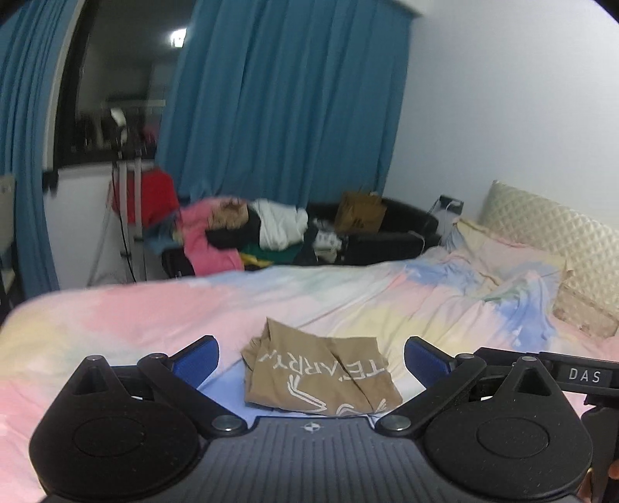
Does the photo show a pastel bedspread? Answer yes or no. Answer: yes
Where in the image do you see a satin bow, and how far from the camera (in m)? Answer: satin bow not found
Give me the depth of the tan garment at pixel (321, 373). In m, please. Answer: 0.50
